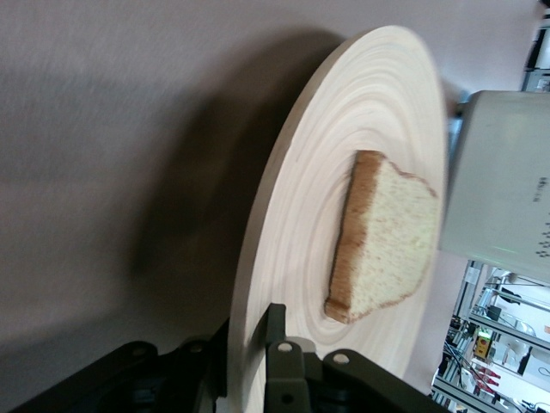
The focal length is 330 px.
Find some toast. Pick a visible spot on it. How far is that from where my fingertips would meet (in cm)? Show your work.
Where the fingertips would meet: pixel (256, 336), depth ≈ 16.4 cm
Toast: pixel (386, 242), depth ≈ 24.9 cm
Ahead = object depth − fingertip depth = 24.9 − 16.4 = 8.5 cm
Right of the fingertips ≈ 9.2 cm
Down from the fingertips ≈ -3.8 cm
Straight-line distance = √(ahead² + right² + down²) = √(8.5² + 9.2² + (-3.8)²) = 13.1 cm
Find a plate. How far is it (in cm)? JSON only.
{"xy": [344, 130], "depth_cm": 20.2}
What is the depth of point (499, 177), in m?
0.430
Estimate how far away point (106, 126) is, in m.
0.109
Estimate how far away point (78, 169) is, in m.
0.106
